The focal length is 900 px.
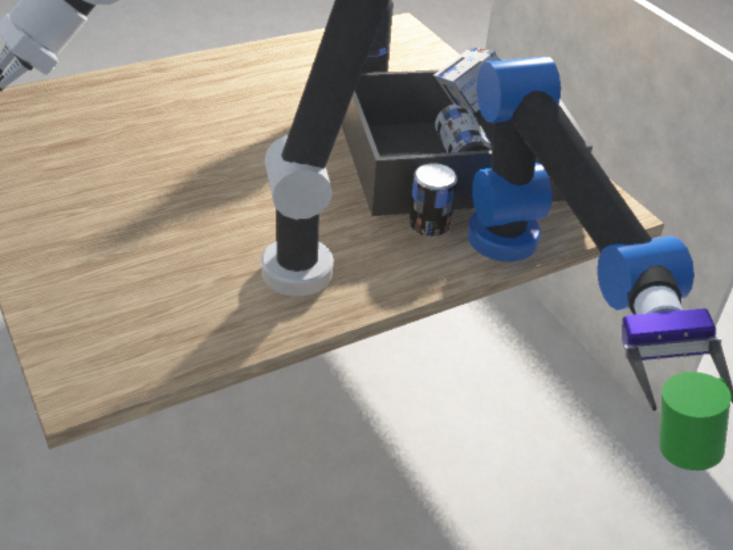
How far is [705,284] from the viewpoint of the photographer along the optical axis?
6.433 feet

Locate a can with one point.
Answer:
(432, 199)

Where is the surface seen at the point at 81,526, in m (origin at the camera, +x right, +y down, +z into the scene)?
(-0.612, 0.541, 1.950)

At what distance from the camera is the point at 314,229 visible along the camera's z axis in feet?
4.58

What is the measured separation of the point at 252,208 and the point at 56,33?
540mm

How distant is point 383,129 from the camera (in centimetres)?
182.4

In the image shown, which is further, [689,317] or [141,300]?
[141,300]

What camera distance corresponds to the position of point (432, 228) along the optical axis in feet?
5.11

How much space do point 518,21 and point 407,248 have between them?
1.01m

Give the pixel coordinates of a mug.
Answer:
(693,420)

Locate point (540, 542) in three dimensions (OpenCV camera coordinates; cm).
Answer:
(38.3, 59.1, 197.4)

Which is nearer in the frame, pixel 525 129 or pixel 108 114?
pixel 525 129

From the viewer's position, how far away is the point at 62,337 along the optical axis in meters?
1.35

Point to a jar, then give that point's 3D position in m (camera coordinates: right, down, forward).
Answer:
[460, 130], at (0.178, -0.274, 1.695)

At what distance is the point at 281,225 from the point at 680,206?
100.9cm

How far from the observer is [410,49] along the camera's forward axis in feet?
6.88

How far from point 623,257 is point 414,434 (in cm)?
103.9

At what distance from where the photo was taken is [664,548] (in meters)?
1.98

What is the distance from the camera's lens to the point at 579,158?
1.34 m

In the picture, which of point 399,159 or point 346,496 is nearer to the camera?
point 399,159
